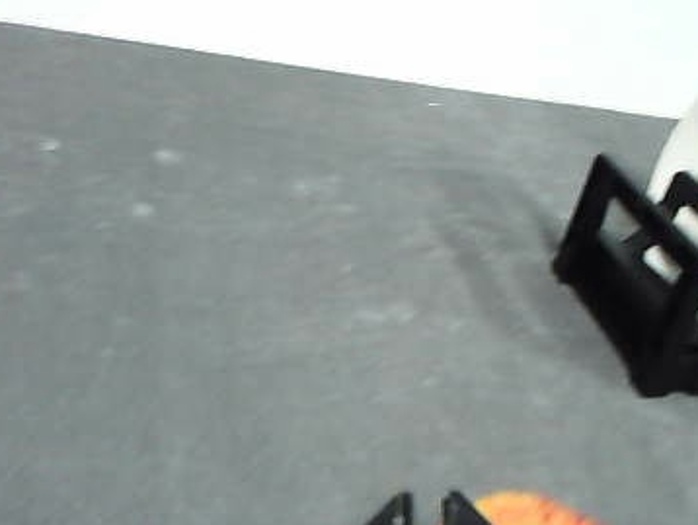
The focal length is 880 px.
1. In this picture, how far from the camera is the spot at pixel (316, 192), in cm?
55.7 centimetres
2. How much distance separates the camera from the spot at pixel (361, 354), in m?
0.419 metres
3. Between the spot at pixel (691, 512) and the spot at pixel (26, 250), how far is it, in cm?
32.8 centimetres
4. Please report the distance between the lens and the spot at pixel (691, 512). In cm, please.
36.3 centimetres
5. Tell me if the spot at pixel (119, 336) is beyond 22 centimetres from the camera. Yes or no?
yes
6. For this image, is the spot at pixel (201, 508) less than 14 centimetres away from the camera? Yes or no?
no
